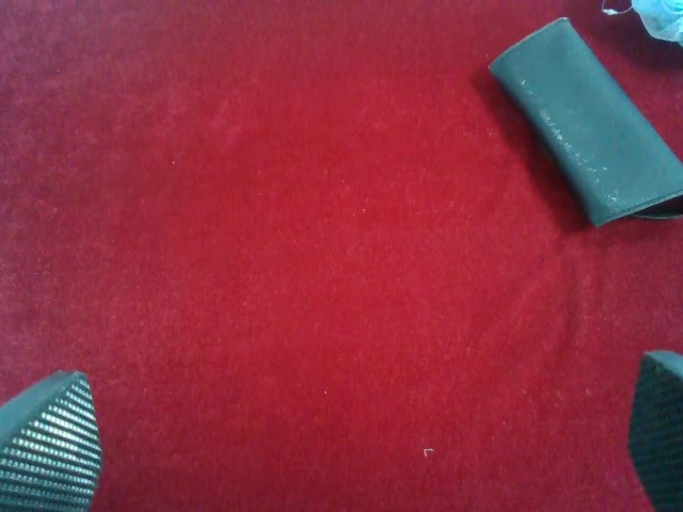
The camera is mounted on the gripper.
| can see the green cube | No |
| depth of the wallet | 44.5 cm |
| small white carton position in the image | Small white carton not visible |
| point x=543, y=21 distance from lens | 55.4 cm |
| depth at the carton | Can't see any carton |
